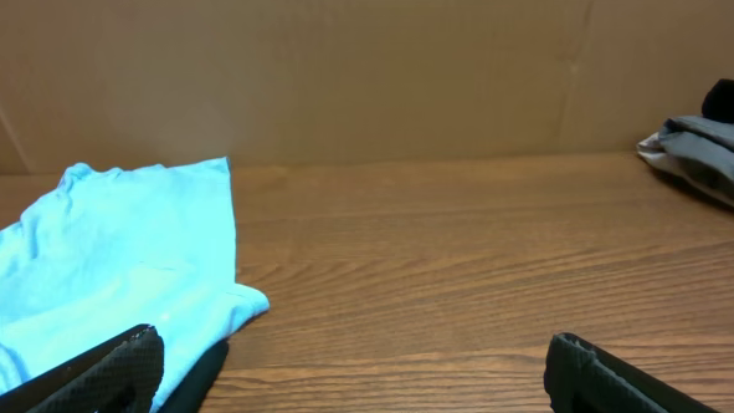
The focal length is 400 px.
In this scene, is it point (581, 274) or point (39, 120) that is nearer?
point (581, 274)

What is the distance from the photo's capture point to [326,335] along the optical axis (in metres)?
0.323

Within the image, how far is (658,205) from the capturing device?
1.681 ft

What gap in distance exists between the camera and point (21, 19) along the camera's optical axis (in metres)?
0.477

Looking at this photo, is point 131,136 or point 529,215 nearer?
point 529,215

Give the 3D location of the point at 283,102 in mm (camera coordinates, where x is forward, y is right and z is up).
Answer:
(566, -118, 146)

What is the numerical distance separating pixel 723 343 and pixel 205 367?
0.396 metres

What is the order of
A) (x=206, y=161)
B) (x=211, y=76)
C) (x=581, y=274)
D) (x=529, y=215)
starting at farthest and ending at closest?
(x=206, y=161) → (x=211, y=76) → (x=529, y=215) → (x=581, y=274)

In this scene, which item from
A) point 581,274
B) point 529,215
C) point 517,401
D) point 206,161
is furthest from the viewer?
point 206,161

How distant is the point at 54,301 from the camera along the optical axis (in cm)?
32.9

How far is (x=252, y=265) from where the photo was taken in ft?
1.315

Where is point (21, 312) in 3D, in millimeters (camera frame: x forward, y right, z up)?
(312, -276, -85)

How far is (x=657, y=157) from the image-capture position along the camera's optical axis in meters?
0.602

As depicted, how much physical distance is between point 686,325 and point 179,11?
0.620m

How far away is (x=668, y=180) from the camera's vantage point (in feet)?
1.880

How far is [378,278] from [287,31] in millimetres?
341

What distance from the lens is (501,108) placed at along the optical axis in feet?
2.011

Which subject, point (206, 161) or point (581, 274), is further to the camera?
point (206, 161)

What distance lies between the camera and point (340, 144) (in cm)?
61.1

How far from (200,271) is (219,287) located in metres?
0.045

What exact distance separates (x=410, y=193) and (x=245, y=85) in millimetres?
269

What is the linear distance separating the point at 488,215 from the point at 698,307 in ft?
0.688

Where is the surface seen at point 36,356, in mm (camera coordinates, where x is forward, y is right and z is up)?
(274, -231, -105)
